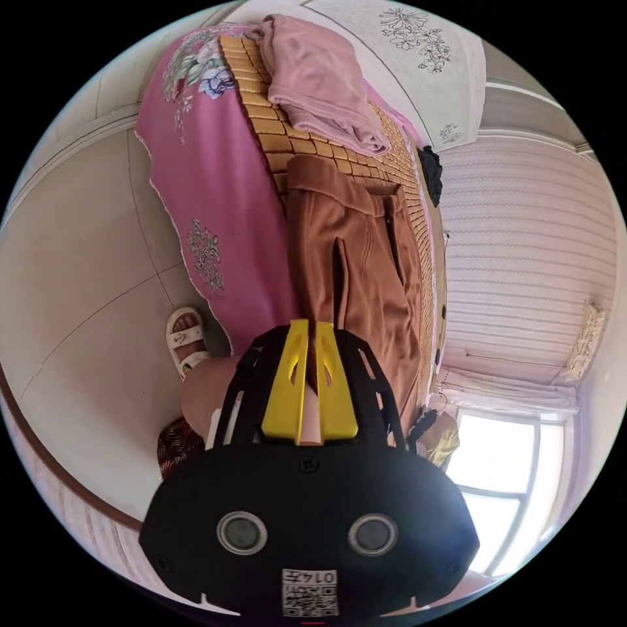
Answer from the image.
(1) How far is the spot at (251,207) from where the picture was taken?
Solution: 6.4 inches
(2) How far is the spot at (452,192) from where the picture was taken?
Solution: 53.1 inches
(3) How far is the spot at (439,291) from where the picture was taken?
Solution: 52.8 inches
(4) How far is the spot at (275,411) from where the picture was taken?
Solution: 2.6 inches
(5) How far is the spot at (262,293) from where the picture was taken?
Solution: 8.0 inches
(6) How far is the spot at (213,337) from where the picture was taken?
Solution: 24.6 inches
